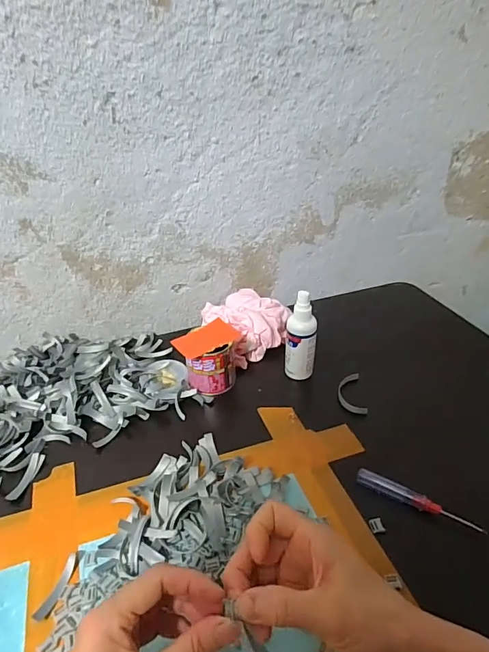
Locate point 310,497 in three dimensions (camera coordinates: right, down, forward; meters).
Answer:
(0.069, 0.180, 0.420)

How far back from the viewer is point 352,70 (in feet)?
1.785

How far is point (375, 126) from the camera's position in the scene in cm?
60.0

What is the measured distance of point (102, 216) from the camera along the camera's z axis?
0.534 m

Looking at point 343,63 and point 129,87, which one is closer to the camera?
point 129,87

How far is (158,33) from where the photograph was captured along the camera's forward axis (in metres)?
0.452

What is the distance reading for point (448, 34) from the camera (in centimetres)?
56.2

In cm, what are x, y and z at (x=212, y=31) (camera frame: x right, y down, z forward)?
(-3.8, -34.3, 46.7)

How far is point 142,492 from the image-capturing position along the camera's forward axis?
41.0 cm

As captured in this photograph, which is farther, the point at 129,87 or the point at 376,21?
the point at 376,21

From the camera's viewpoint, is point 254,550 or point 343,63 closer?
point 254,550

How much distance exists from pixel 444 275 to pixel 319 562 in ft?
2.397

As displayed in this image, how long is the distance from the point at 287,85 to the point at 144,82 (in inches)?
7.31

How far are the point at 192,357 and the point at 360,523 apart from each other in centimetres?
25.7

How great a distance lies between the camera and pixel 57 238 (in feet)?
1.733

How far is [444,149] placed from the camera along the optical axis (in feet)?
2.180

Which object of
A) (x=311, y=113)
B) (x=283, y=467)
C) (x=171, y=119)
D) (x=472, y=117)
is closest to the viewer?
(x=283, y=467)

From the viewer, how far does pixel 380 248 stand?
29.10 inches

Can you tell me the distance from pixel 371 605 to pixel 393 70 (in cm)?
63.2

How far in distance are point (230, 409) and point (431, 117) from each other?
0.545m

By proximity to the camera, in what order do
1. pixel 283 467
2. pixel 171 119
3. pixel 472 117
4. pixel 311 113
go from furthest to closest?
pixel 472 117
pixel 311 113
pixel 171 119
pixel 283 467

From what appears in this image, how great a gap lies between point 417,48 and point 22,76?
0.509m

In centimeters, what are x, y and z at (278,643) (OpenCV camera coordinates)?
(2.6, 24.7, 31.2)
